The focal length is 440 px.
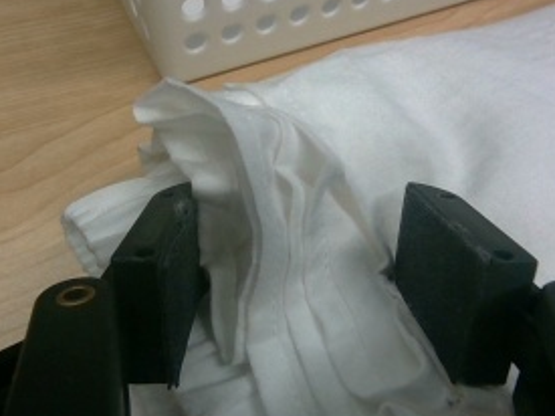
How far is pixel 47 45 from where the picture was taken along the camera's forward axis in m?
0.186

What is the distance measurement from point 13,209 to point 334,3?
147mm

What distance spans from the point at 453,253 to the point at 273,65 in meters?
0.135

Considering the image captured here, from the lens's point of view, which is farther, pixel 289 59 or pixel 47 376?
pixel 289 59

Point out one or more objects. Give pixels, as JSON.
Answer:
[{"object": "cloth", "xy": [279, 192]}]

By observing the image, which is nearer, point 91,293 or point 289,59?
point 91,293

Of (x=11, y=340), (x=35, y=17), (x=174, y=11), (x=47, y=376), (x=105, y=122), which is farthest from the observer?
(x=35, y=17)

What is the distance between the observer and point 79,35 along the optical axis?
19.1 cm

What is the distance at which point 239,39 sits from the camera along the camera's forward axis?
0.174m

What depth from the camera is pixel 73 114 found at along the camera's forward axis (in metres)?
0.170

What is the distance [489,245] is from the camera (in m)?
0.078

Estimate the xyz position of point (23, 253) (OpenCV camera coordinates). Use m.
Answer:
(-0.084, 0.015, 0.142)

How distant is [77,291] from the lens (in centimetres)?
6.9

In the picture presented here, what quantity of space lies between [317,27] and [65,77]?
10.9 cm

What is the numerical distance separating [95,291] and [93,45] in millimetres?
156

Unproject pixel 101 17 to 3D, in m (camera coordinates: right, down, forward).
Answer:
(-0.081, -0.088, 0.198)

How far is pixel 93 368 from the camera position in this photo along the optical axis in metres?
0.054

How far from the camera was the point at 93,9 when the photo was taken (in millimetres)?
199
